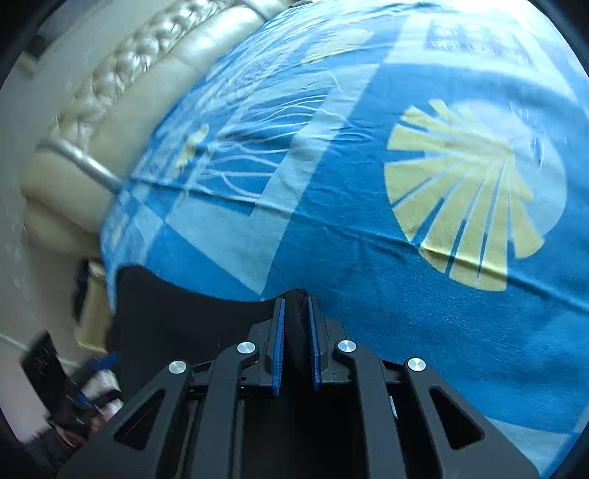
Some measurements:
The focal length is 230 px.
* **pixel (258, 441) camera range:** 3.8 inches
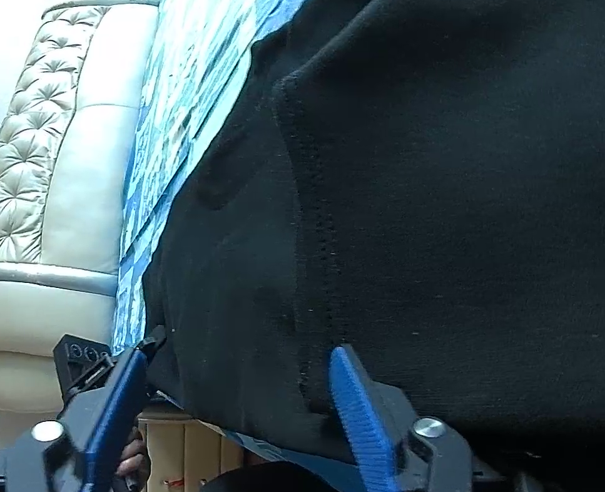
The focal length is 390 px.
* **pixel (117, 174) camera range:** 41.4 inches
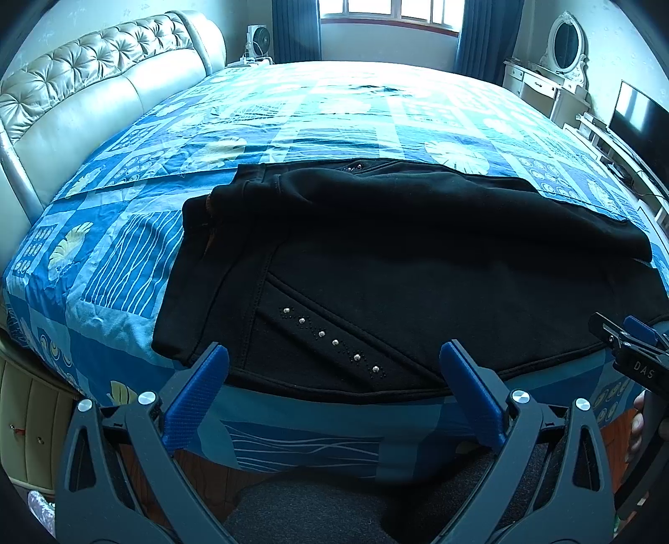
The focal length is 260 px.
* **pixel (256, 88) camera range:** 28.4 inches
